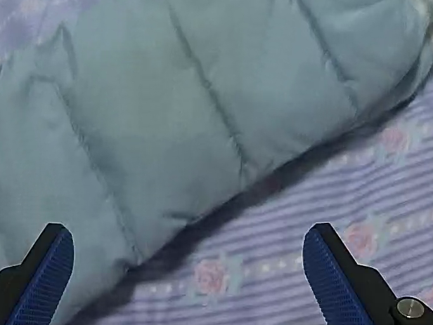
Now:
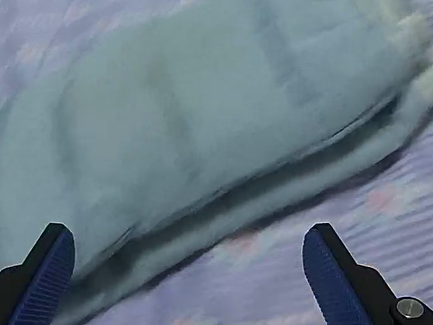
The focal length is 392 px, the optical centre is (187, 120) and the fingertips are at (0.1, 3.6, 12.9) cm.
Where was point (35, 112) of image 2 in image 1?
[40, 69]
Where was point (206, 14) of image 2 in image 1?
out of view
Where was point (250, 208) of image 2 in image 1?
[271, 155]
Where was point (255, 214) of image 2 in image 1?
[277, 161]
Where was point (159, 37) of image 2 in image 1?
out of view
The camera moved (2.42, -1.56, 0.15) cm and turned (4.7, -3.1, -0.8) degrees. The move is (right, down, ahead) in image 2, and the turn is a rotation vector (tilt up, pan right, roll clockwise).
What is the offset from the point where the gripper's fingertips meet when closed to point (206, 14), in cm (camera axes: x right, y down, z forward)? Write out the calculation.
Match in image 1: out of view, so can't triangulate
Depth ≈ 23.0 cm
Right of the camera ≈ 1.1 cm
Down from the camera ≈ -6.4 cm
Offset = (right, down, depth) − fingertips = (1.1, -6.4, 23.0) − (0.1, 3.6, 12.9) = (1.0, -10.0, 10.1) cm
Between the fingers? no
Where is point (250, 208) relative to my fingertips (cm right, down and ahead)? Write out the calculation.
Match in image 1: (271, 155)
Lens distortion: small
Corrected for the turn = (271, 155) rotated by (-4.7, 3.1, 0.8) degrees = (294, 190)
Disparity in x = 294 − 250 = 44 px
Pixels from centre = 294 − 187 = 107 px
Depth = (focal length × move right − pixels from centre × move ahead) / disparity = (392 × 2.42 − 107 × 0.15) / 44 = (948.64 − 16.05) / 44 = 932.59 / 44 = 21.2 cm
Right of the camera ≈ 3.5 cm
Down from the camera ≈ 4.9 cm
Offset = (right, down, depth) − fingertips = (3.5, 4.9, 21.2) − (0.1, 3.6, 12.9) = (3.4, 1.3, 8.3) cm
Between the fingers? no
